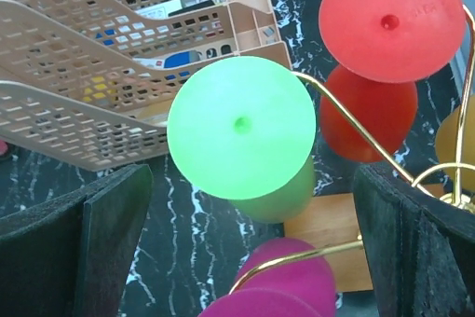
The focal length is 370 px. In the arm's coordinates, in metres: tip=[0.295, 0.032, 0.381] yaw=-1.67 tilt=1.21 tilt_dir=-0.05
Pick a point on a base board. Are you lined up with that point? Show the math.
Base board: pixel (327, 224)
Spot straight below the gripper: (257, 183)
Offset right in the image ≈ 0.047 m
Offset up in the image ≈ 0.005 m, after correcting for the viewing angle (in raw pixels, the point is below the landing spot)
Image right, in the arm's axes = (cos(yaw), sin(yaw)) = (cos(-1.67), sin(-1.67)) = (-0.099, -0.995)
Image up, in the arm's axes = (-sin(yaw), cos(yaw)) = (0.995, -0.099)
Move = offset right × image right + offset up × image up = 0.047 × (-0.099, -0.995) + 0.005 × (0.995, -0.099) = (0.000, -0.047) m
New position = tip + move = (0.295, 0.032) + (0.000, -0.047) = (0.295, -0.015) m
Distance to move = √(0.000² + (-0.047)²) = 0.047 m
Lined up (within 0.02 m)? 0.047 ≥ 0.02, so no
